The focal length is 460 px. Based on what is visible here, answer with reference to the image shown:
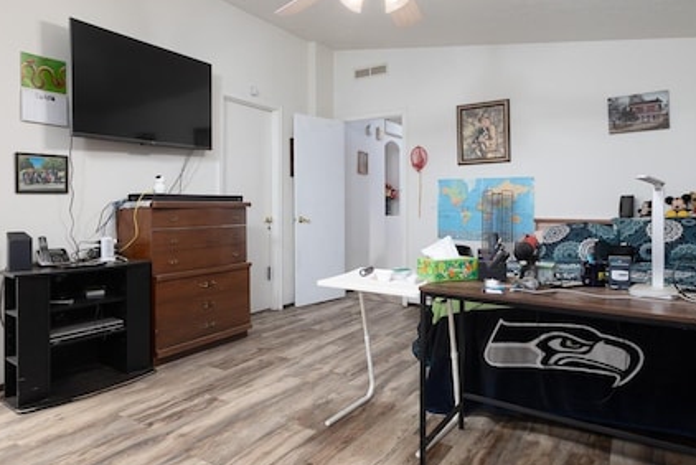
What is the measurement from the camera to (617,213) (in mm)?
4595

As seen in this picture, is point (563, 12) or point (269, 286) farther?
point (269, 286)

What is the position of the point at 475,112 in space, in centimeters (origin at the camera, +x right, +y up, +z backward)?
(139, 133, -513)

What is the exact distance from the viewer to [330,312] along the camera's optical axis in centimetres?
489

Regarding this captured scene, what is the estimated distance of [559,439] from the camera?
2.34 metres

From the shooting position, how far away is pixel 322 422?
8.02 ft

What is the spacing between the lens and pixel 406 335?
13.5ft

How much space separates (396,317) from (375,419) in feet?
7.43

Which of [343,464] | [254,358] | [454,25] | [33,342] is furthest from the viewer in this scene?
[454,25]

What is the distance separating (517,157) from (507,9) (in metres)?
1.62

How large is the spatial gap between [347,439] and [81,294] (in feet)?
6.25

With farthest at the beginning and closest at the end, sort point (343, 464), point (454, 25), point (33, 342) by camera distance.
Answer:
1. point (454, 25)
2. point (33, 342)
3. point (343, 464)

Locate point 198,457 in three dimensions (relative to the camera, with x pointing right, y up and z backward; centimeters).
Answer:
(-68, -101, -208)

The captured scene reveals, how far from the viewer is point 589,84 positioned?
15.3ft

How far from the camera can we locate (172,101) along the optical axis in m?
3.49

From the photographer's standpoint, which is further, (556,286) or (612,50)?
(612,50)

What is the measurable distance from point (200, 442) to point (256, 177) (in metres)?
2.93

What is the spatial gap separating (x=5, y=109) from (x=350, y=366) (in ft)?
9.10

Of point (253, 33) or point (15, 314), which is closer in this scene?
point (15, 314)

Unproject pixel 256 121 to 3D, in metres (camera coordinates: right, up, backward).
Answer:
(-0.96, 1.16, -4.65)

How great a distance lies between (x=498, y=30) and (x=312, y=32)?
190 centimetres

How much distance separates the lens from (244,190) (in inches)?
178

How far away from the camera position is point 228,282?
366 cm
